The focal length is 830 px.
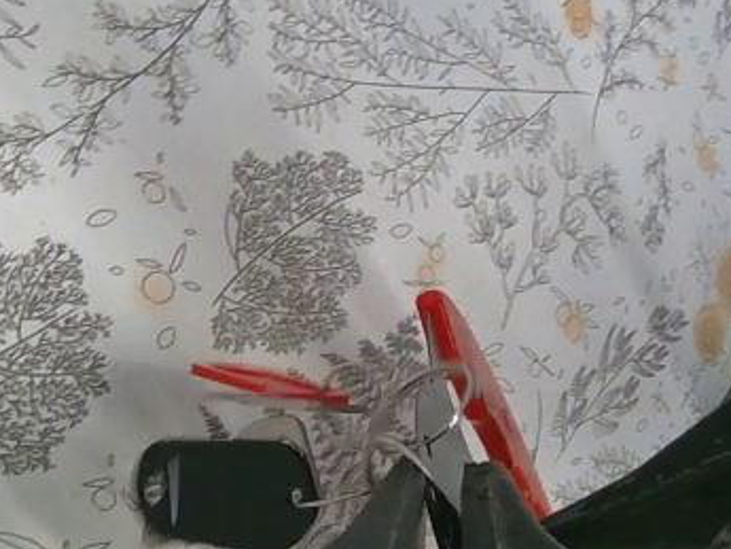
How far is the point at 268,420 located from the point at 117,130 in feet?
0.293

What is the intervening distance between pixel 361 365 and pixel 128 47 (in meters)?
0.113

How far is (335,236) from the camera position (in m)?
0.268

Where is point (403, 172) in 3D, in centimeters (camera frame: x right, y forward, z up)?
(1.4, 28.8, 3.4)

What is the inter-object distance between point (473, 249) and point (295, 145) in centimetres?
7.9

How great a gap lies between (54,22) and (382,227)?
0.362 feet

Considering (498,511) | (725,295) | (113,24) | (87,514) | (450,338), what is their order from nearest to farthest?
(498,511) < (450,338) < (87,514) < (113,24) < (725,295)

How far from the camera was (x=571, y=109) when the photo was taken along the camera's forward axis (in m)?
0.347

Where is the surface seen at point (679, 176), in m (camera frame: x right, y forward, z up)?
(0.151, 0.392, 0.048)

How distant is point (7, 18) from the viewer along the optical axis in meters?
0.220

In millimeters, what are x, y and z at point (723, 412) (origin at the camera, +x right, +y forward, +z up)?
(75, 164, -29)

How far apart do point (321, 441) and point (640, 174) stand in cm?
20.7

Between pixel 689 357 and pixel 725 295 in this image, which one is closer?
pixel 689 357

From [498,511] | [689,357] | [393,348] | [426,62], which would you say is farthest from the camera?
[689,357]

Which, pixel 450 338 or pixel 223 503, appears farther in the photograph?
pixel 223 503

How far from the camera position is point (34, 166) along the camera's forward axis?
0.218 metres

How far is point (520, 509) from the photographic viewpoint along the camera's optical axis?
11.0 centimetres

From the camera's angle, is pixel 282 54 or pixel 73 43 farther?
pixel 282 54

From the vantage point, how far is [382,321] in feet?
0.901

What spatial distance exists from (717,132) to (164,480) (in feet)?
1.084

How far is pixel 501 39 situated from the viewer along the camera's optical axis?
32.6 centimetres

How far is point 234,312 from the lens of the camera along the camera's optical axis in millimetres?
244

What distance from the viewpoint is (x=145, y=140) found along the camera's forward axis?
236mm
